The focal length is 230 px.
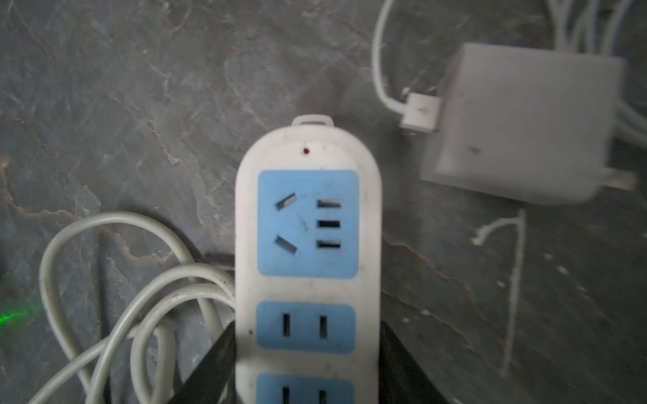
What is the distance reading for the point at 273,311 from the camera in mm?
73

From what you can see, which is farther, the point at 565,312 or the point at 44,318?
the point at 44,318

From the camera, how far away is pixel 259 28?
0.440ft

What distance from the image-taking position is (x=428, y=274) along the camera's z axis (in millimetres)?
109

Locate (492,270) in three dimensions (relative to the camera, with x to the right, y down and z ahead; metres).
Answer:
(0.084, 0.030, 0.104)

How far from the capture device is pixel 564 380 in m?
0.097

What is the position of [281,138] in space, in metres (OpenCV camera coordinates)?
(-0.009, -0.020, 0.075)

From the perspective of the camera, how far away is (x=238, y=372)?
0.247 feet

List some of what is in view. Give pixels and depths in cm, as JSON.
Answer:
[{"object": "white power strip", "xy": [307, 224], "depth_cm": 7.2}, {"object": "white charger plug", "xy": [524, 122], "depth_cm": 8.1}]

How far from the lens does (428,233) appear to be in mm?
110

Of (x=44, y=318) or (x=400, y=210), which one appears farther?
(x=44, y=318)

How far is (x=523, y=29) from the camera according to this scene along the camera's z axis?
0.108 meters

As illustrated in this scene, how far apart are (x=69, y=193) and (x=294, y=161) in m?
0.177

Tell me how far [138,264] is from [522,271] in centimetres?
20.5

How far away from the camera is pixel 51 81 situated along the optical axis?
16.3cm

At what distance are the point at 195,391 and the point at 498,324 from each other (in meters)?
0.124

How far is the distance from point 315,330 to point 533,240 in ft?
0.347
